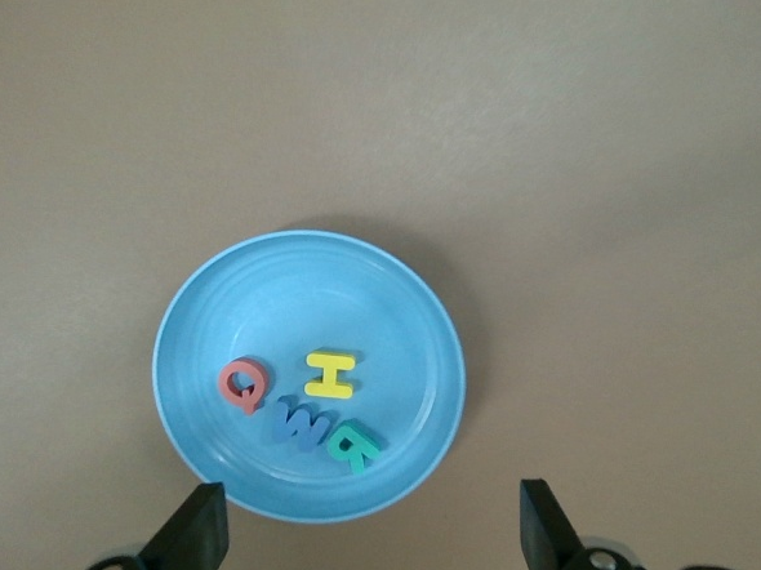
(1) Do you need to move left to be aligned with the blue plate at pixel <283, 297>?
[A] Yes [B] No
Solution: A
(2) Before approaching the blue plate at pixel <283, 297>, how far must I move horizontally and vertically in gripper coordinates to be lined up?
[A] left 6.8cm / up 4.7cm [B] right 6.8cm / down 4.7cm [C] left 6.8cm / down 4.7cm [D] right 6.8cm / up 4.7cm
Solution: A
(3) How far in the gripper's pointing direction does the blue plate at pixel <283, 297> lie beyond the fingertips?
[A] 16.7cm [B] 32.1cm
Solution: A
